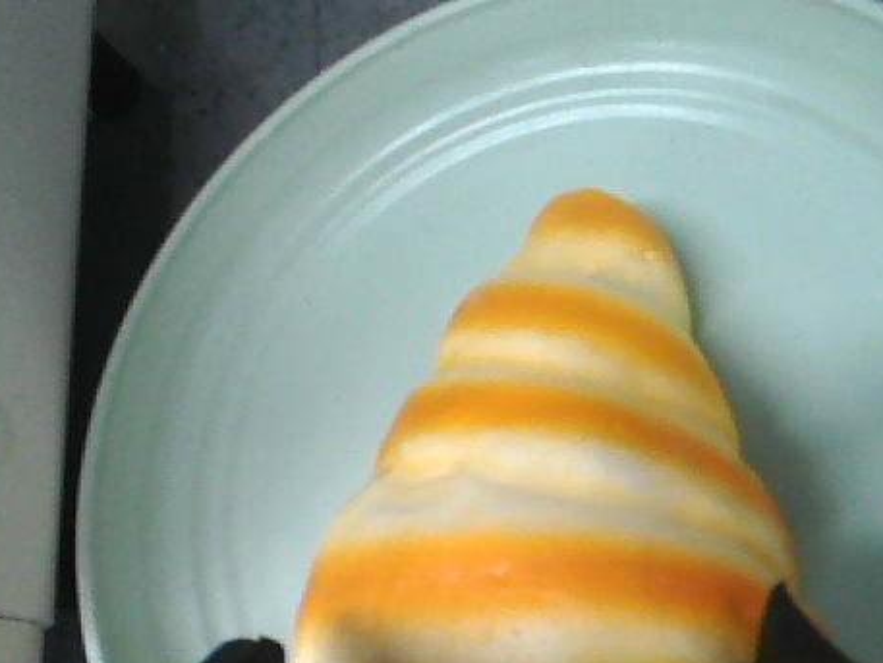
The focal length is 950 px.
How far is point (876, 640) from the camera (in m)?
0.161
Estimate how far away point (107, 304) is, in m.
0.257
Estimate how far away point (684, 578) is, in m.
0.126
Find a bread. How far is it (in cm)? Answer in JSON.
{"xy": [536, 594], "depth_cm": 12.3}
